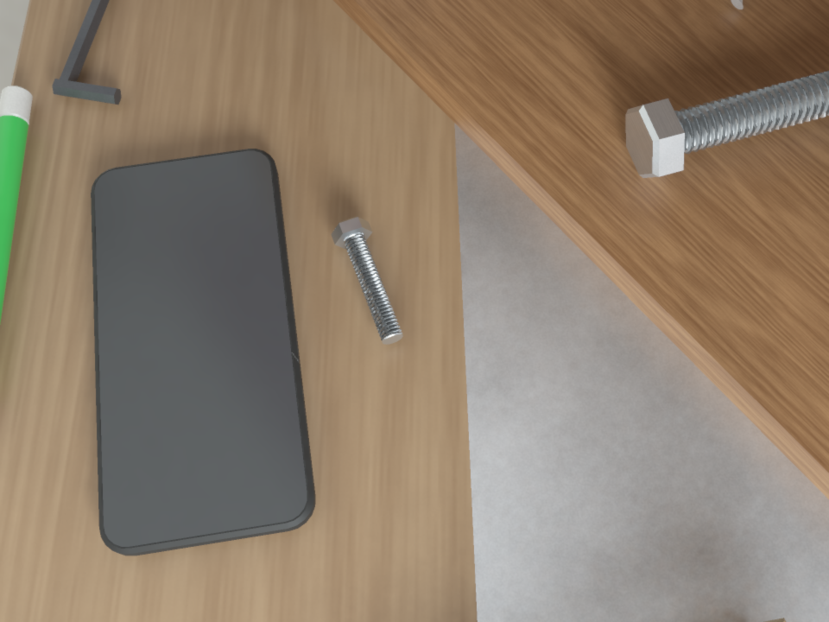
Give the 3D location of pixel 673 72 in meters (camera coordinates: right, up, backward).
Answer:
(0.098, 0.090, -0.345)

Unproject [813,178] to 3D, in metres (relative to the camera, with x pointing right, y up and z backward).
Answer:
(0.143, 0.047, -0.327)

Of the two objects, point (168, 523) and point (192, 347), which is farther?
point (192, 347)

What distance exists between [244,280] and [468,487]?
106 mm

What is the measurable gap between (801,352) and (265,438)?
17.9 cm

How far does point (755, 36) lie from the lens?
1.152 ft

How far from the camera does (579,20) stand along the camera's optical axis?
35.5 centimetres

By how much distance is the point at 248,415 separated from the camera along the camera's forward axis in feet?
0.99

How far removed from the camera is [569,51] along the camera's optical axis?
35.0 cm

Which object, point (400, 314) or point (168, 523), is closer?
point (168, 523)

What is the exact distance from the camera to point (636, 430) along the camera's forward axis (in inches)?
12.09

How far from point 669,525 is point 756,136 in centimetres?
14.5

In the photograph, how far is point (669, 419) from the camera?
0.31 meters

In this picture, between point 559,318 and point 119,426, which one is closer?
point 119,426

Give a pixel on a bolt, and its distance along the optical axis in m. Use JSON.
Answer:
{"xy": [368, 276], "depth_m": 0.319}

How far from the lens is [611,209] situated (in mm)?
323

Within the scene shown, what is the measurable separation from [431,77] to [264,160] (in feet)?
0.23

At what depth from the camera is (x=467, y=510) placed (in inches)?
11.73
